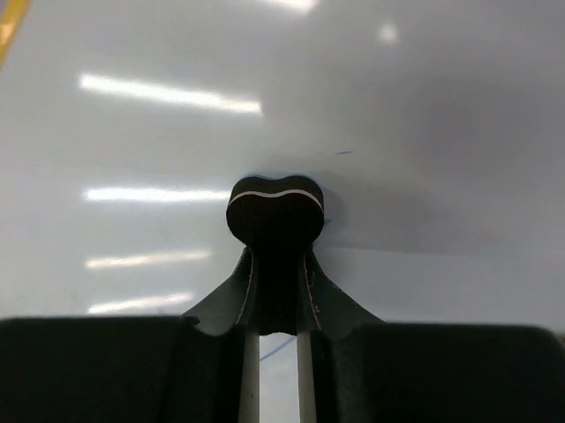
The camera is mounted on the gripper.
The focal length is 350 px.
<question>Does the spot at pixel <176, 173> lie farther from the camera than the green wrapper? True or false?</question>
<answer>This image doesn't seem to have a green wrapper in it.</answer>
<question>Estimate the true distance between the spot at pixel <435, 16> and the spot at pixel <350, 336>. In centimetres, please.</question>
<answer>13.5 centimetres.</answer>
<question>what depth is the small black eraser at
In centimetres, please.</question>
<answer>12.9 centimetres.</answer>
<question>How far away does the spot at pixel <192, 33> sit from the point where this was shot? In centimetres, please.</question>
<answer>13.6 centimetres.</answer>
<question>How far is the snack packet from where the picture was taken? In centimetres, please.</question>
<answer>The camera can't see the snack packet from here.</answer>
